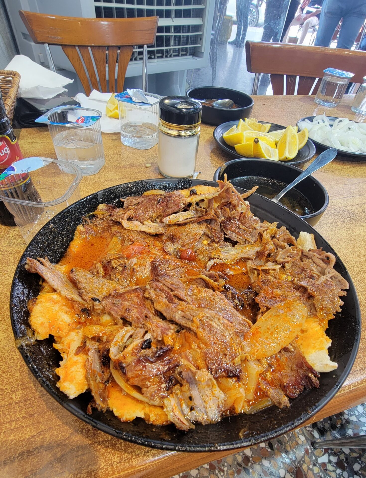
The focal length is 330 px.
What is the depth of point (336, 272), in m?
0.266
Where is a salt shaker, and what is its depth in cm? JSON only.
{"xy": [178, 136], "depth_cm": 36.7}
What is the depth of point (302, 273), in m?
0.276
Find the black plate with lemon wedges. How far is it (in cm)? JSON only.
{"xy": [247, 151], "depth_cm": 44.0}
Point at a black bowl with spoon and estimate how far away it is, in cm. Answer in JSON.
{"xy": [280, 179], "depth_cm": 40.3}
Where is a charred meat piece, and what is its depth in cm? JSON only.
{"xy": [202, 328], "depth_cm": 22.3}
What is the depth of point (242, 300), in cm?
26.4
